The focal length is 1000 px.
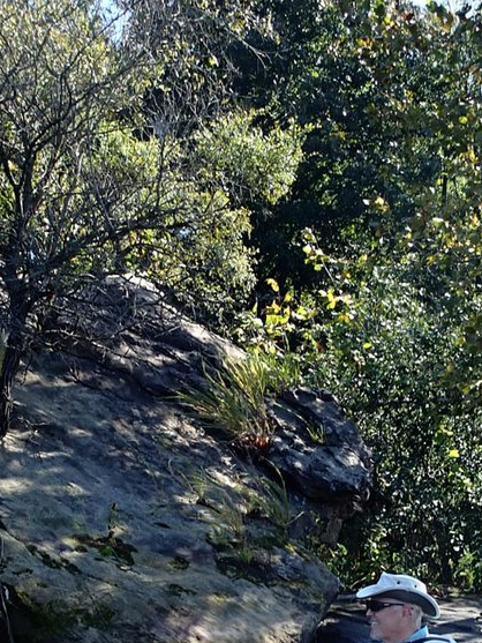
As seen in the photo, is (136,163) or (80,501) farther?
(136,163)

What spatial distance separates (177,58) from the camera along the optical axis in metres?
8.32

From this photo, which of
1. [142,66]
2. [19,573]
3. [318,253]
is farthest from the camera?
[318,253]

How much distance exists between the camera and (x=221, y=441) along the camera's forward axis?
7675 millimetres

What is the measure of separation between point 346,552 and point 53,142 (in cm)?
422

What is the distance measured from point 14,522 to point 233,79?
1242cm

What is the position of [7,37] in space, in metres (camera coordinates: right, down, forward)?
(-1.54, -1.87, 6.71)

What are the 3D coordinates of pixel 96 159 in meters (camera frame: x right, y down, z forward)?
(-1.06, -1.19, 7.44)

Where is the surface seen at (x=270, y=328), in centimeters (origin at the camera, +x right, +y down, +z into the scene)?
(29, 7, 977)

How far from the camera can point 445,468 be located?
30.4 feet

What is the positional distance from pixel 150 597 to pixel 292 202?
1200 cm

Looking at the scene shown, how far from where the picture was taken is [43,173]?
7.07m

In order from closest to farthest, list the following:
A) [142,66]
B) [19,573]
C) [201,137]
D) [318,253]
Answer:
1. [19,573]
2. [142,66]
3. [201,137]
4. [318,253]

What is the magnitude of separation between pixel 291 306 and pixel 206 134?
4.84 meters

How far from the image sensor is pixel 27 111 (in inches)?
273

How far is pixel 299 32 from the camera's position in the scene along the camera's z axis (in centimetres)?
1702

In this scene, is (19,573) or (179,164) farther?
(179,164)

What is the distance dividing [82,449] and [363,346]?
3387 mm

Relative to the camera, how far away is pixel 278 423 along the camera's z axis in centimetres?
792

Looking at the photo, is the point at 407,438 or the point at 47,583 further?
the point at 407,438

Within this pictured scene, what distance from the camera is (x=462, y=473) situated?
30.4 ft

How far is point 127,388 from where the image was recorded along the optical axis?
7.91 m

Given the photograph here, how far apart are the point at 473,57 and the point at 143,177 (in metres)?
3.36
